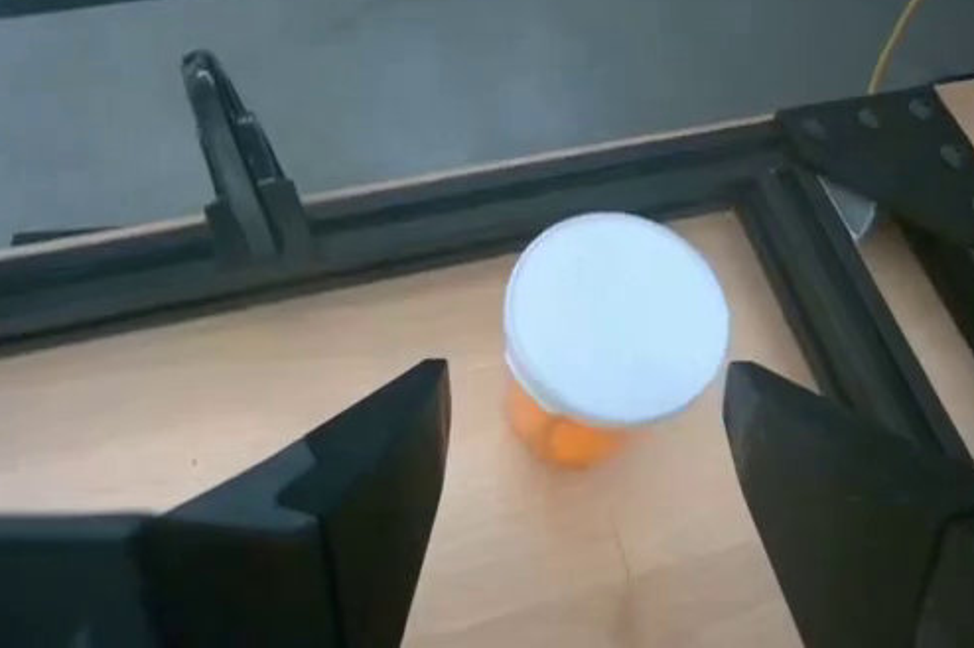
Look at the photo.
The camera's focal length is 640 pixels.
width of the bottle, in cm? 4.8
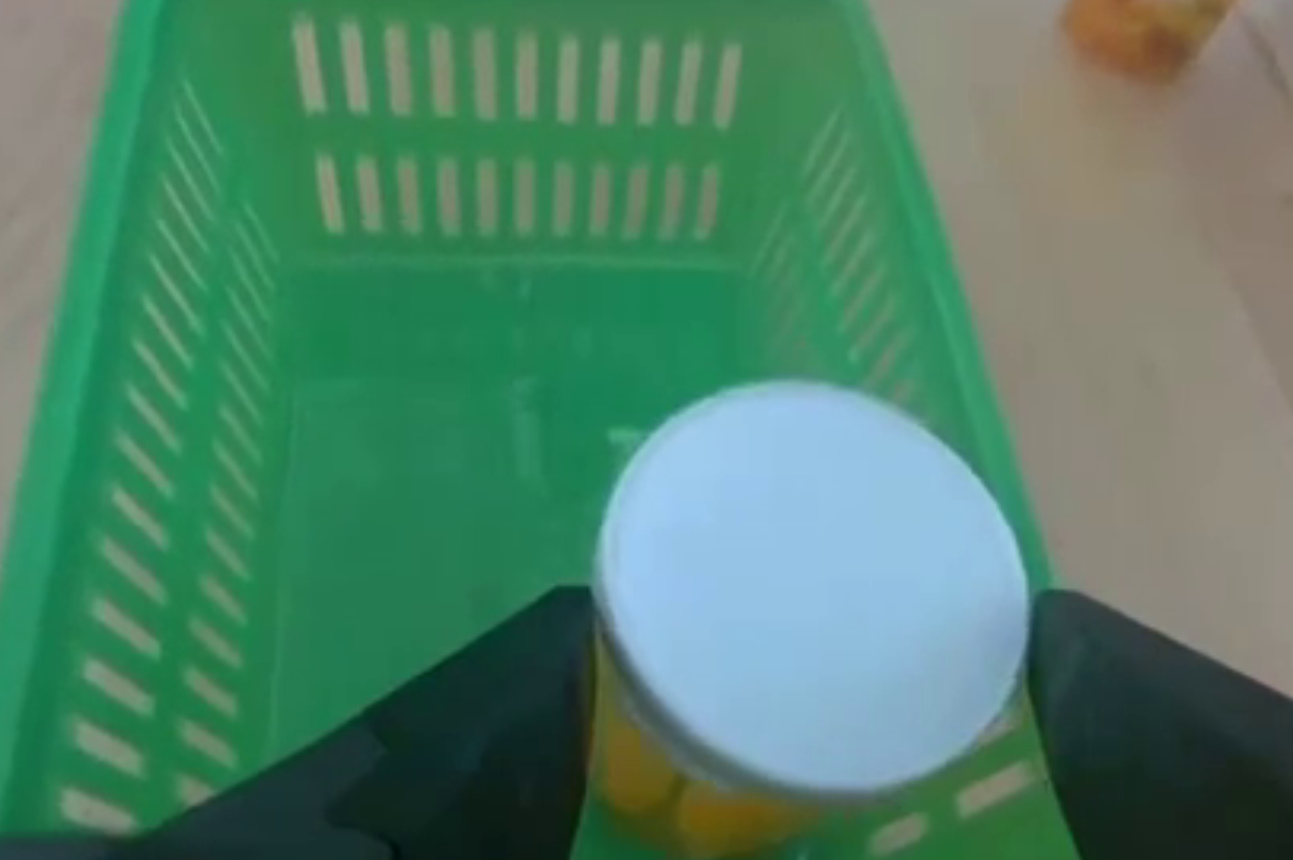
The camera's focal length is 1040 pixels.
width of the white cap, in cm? 4.5
